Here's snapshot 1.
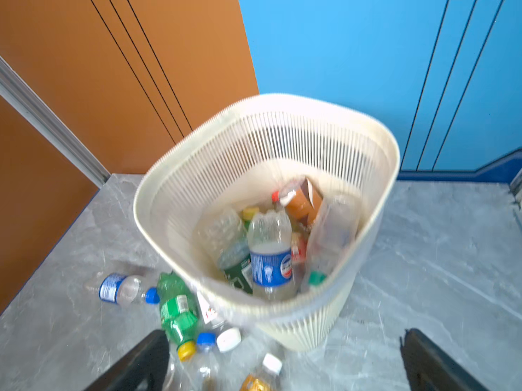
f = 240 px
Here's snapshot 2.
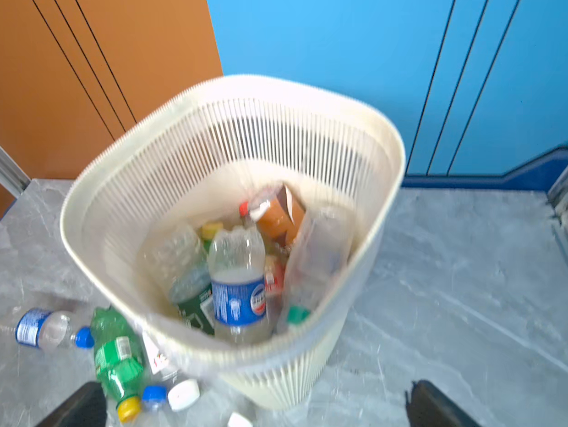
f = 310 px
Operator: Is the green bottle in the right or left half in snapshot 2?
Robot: Left
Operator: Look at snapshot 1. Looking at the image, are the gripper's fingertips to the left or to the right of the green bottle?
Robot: Right
